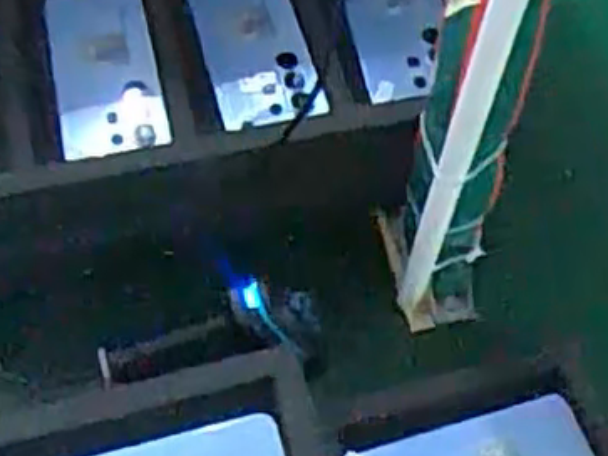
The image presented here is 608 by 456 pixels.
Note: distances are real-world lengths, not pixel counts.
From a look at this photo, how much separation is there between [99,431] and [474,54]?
32.6 cm

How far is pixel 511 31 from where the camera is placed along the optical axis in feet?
2.06

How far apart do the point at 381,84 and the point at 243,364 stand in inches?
9.94

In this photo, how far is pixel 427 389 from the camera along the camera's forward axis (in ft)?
2.62

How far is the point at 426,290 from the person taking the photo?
2.743 ft

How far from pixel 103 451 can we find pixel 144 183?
0.654 feet

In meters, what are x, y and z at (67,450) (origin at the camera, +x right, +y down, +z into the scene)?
(-0.145, 0.136, 0.640)

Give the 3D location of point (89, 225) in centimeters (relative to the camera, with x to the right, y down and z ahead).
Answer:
(-15.2, -0.2, 74.8)

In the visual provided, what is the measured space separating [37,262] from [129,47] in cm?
18.3

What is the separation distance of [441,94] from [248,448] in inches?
11.82

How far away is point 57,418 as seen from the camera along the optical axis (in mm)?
652

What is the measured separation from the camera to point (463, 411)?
0.79 meters

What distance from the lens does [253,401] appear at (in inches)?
25.81

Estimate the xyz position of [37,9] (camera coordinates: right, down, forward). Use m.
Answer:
(-0.207, -0.170, 0.829)

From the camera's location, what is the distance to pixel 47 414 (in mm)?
653

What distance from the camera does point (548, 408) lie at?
78.5cm

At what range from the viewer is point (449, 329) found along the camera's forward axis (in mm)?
850

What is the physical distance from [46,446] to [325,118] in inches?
11.98
